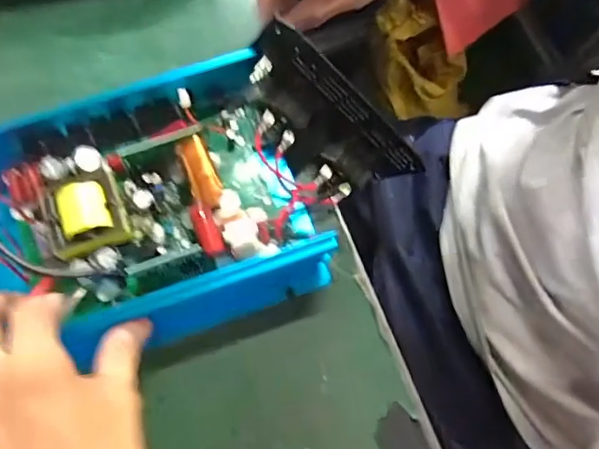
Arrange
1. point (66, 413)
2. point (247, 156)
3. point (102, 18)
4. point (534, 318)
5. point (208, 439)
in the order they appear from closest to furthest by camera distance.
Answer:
point (66, 413) → point (208, 439) → point (247, 156) → point (102, 18) → point (534, 318)

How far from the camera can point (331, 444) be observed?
11.96 inches

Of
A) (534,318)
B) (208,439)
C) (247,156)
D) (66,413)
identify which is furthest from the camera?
(534,318)

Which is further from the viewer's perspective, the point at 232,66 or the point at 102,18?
the point at 102,18

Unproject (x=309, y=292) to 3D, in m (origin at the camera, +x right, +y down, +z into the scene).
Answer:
(0.005, 0.045, 0.333)

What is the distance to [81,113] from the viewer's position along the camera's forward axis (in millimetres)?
310

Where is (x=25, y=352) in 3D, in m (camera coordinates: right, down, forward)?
(-0.116, 0.054, 0.200)

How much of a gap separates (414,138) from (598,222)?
0.702 feet

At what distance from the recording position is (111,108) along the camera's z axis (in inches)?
12.44

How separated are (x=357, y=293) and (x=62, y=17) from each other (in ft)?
1.036

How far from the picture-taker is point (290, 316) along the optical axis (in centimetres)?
32.8

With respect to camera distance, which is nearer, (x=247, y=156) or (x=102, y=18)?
(x=247, y=156)

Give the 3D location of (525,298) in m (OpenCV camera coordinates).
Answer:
(0.188, 0.062, 0.437)

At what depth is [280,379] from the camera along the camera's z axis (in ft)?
1.035

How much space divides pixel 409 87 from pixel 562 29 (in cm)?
35.8

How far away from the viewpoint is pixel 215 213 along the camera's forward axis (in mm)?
321

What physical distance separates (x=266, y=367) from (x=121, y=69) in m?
0.256

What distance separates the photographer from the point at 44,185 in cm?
29.2

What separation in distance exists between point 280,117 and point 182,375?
0.179 meters

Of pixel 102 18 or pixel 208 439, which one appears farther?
pixel 102 18

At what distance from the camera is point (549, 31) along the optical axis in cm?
113.7

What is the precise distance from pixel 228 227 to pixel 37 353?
0.126 meters

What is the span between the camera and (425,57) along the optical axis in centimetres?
116.0
